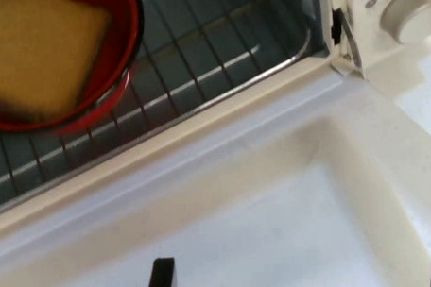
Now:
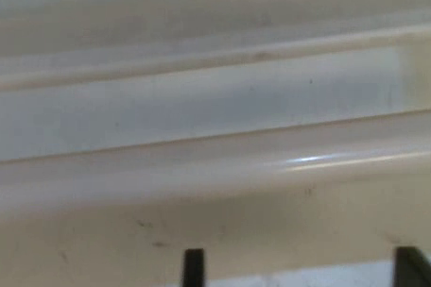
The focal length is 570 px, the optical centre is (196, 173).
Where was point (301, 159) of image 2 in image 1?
out of view
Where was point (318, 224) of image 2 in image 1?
out of view
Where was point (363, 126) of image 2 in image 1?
out of view
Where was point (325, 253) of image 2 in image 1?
out of view
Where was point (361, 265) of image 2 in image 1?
out of view
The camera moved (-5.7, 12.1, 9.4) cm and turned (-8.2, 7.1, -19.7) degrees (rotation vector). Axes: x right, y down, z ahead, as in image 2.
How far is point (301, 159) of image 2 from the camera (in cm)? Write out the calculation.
Same point in image 1: out of view, so can't triangulate
Depth ≈ 18.5 cm
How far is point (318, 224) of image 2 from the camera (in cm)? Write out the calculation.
Same point in image 1: out of view, so can't triangulate
Depth ≈ 29.1 cm
